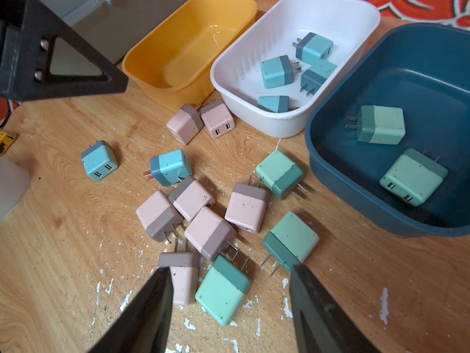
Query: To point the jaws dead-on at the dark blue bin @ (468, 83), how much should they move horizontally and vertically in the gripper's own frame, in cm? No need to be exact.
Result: right by 31 centimetres, up by 4 centimetres
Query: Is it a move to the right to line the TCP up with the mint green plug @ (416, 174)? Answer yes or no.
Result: yes
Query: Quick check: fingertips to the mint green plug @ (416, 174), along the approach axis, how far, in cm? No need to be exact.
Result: 13 centimetres
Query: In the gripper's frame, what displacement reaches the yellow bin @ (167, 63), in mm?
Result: left by 136 millimetres, up by 39 millimetres, forward by 423 millimetres
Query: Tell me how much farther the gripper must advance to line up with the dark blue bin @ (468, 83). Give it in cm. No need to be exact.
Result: 23 centimetres
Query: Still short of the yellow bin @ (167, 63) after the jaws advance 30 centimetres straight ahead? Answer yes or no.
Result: yes
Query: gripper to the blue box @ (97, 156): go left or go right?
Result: left
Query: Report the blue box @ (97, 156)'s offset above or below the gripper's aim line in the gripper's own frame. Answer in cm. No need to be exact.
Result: down by 7 centimetres
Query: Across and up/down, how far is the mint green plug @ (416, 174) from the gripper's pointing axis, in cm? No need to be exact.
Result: right by 19 centimetres, down by 3 centimetres
